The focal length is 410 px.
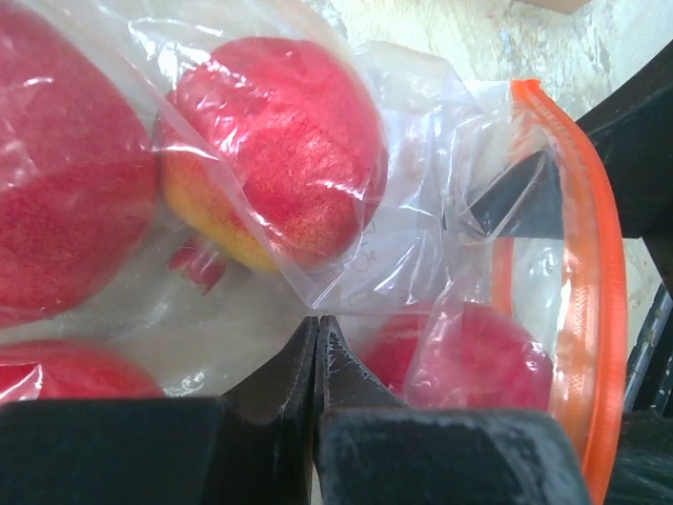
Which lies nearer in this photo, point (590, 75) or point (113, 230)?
point (113, 230)

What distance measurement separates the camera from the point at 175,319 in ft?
0.47

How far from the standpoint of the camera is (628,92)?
126mm

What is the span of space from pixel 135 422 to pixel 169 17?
173mm

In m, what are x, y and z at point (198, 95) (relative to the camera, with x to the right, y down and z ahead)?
(-0.039, -0.044, 0.111)

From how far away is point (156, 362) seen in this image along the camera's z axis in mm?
138

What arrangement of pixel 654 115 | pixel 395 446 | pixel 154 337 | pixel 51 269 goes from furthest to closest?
1. pixel 154 337
2. pixel 654 115
3. pixel 51 269
4. pixel 395 446

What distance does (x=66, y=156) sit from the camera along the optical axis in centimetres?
9.1

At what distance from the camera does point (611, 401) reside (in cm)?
8.2

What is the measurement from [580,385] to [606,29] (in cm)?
31.2

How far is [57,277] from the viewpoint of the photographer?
0.10 m

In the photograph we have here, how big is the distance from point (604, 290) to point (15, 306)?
13.4 centimetres

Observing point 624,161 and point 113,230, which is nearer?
point 113,230

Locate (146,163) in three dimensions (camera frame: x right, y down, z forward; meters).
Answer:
(-0.051, -0.024, 0.106)

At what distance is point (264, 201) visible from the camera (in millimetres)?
110

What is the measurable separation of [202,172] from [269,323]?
7.0cm

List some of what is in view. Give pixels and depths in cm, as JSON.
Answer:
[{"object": "orange zip strip", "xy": [589, 264], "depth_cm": 9.3}]

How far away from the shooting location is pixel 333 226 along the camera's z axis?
0.378 feet
